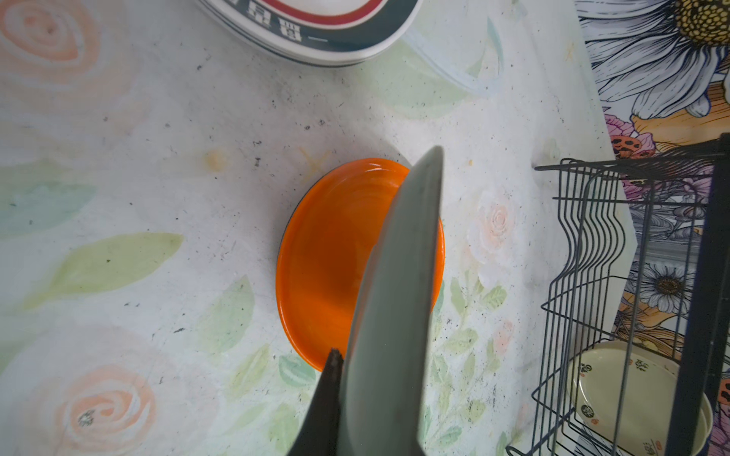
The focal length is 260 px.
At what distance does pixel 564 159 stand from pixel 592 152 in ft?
0.379

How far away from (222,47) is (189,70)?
0.023m

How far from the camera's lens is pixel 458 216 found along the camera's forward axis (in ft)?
0.896

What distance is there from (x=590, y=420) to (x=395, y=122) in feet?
1.939

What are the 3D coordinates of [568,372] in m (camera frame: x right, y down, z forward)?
(0.394, 0.265, 0.475)

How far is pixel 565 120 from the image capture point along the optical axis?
1.259 feet

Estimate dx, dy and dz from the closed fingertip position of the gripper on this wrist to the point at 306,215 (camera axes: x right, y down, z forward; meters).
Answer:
(-0.030, -0.053, 0.063)

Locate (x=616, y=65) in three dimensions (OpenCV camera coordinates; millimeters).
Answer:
(412, -226, 403)

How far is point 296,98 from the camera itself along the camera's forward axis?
17.3 cm

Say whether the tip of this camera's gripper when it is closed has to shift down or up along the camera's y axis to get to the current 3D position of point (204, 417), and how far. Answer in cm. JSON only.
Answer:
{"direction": "down", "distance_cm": 6.6}

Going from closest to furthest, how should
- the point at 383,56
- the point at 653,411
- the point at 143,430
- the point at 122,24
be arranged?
1. the point at 122,24
2. the point at 143,430
3. the point at 383,56
4. the point at 653,411

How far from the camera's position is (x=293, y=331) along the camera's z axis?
6.25 inches

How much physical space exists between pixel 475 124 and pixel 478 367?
0.273 meters

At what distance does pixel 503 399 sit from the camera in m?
0.362

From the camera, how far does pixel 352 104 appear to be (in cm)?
19.5

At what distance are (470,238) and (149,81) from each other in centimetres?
29.5

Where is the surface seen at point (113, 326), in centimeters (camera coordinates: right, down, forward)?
(-12.7, 5.3, 13.5)

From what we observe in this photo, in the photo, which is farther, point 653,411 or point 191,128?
point 653,411

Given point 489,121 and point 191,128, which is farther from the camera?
point 489,121

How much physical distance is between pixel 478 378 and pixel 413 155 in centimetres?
27.7

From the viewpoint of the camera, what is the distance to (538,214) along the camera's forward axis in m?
0.366

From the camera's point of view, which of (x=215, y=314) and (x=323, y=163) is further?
(x=323, y=163)

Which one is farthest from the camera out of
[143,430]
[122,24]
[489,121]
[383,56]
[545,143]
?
[545,143]

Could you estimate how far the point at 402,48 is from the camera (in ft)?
0.705

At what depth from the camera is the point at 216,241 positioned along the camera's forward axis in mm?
156

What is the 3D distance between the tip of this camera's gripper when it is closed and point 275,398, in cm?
12.8

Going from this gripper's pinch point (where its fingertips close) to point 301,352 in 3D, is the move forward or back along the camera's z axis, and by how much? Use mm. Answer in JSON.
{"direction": "forward", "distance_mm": 69}
